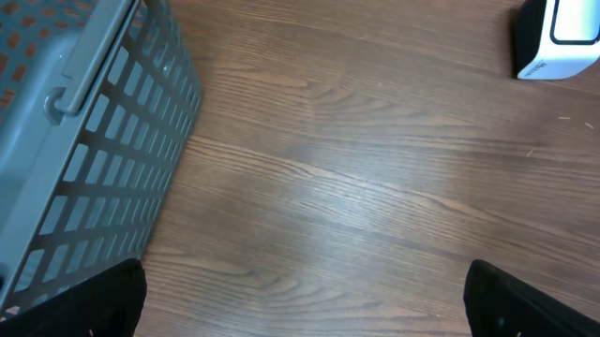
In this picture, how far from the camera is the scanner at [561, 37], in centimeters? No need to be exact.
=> About 41 cm.
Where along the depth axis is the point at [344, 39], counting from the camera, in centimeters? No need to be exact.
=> Looks like 47 cm.
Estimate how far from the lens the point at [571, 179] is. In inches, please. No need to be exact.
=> Close to 18 in.
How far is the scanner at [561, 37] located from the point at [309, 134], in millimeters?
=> My estimate is 365 mm.
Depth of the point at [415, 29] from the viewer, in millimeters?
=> Approximately 477 mm.
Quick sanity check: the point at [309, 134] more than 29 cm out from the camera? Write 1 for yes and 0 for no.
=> 1
